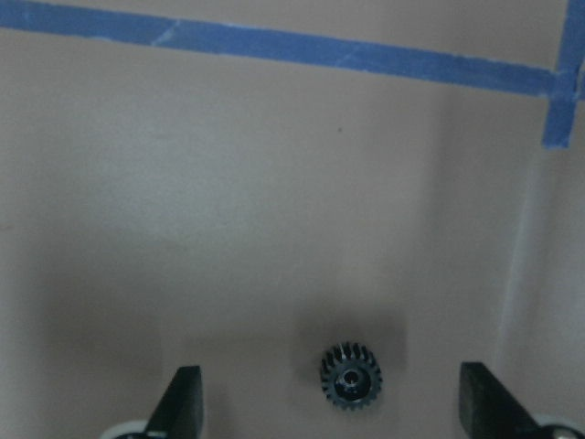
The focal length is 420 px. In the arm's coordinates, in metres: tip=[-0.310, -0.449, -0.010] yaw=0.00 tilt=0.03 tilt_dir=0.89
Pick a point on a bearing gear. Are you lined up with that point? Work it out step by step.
Bearing gear: at (350, 369)
Going straight down, the gripper lands at: (327, 373)
Error right in the image ≈ 0.008 m
Error up in the image ≈ 0.004 m
Image right, in the arm's axes = (cos(yaw), sin(yaw)) = (cos(0.00), sin(0.00)) = (1.000, 0.000)
Image up, in the arm's axes = (-sin(yaw), cos(yaw)) = (0.000, 1.000)
Move = error right · image right + error up · image up = 0.008 · (1.000, 0.000) + 0.004 · (0.000, 1.000) = (0.008, 0.004) m
New position = tip + move = (-0.310, -0.449) + (0.008, 0.004) = (-0.302, -0.445) m
Distance to move = √(0.008² + 0.004²) = 0.009 m
Lined up (within 0.02 m)? 0.009 < 0.02, so yes
